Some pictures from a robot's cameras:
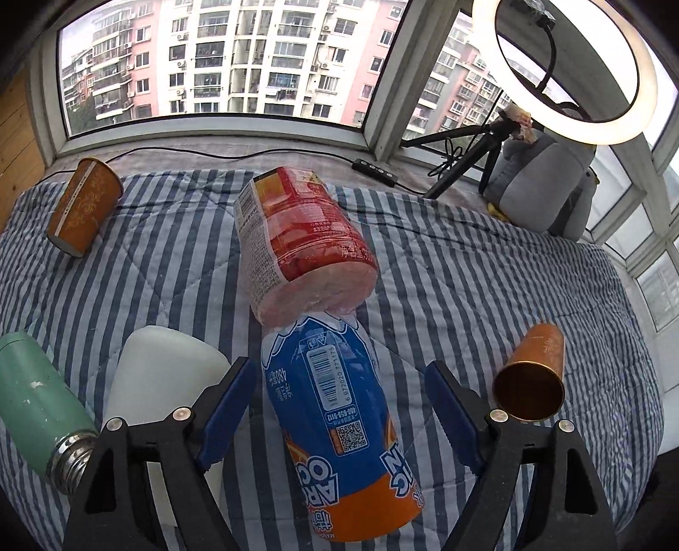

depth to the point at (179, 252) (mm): 205
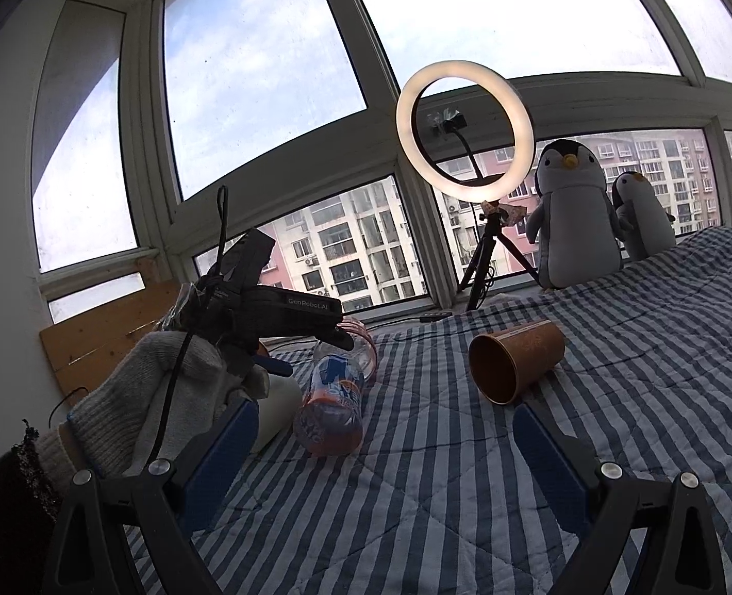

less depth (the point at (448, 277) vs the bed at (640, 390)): bed at (640, 390)
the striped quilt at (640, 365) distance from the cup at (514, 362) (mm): 154
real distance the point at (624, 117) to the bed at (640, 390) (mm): 667
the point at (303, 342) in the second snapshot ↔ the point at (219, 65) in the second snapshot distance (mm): 839
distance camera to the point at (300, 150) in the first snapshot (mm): 363
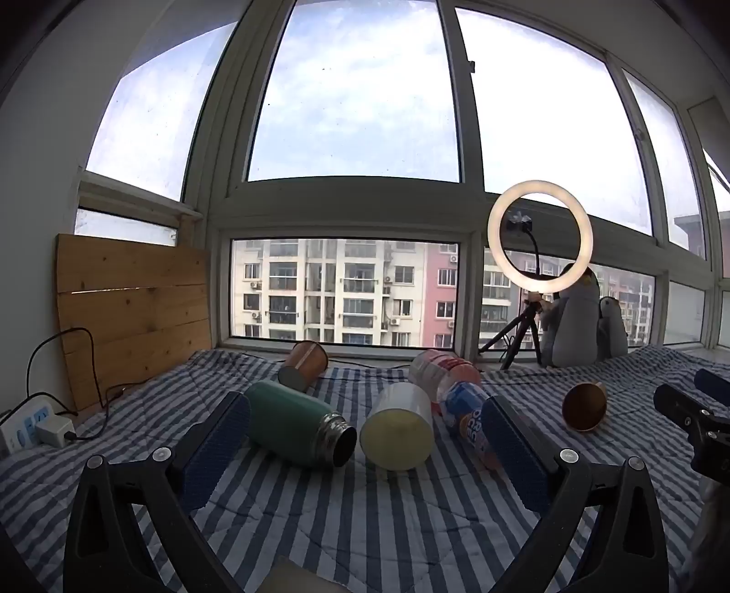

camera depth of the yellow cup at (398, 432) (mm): 262
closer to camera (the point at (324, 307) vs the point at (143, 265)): point at (143, 265)
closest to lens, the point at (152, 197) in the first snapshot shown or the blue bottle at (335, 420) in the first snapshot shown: blue bottle at (335, 420) in the first snapshot shown
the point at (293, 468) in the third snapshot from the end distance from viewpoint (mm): 145
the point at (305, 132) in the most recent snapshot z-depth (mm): 675
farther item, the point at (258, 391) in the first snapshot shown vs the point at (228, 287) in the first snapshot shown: point at (228, 287) in the first snapshot shown
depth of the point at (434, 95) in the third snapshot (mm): 642
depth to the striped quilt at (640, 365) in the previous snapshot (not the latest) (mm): 232
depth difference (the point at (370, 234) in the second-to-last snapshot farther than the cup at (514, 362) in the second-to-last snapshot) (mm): 498
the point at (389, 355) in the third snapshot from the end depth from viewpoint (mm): 208
